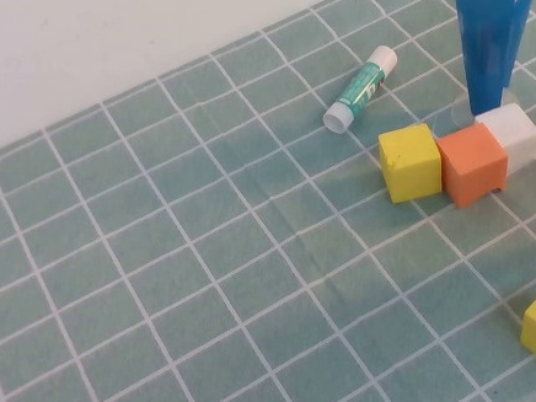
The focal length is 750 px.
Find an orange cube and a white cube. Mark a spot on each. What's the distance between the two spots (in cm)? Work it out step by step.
Orange cube: pixel (475, 162), depth ≈ 48.6 cm
White cube: pixel (508, 123), depth ≈ 51.2 cm
Difference across the image ≈ 4.0 cm
Depth difference = 51.2 - 48.6 = 2.6 cm
Straight-line distance = sqrt(difference across the image^2 + depth difference^2) = sqrt(4.0^2 + 2.6^2) = 4.8 cm
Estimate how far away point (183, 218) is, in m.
0.53
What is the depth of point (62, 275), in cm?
50.7
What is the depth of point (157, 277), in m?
0.50
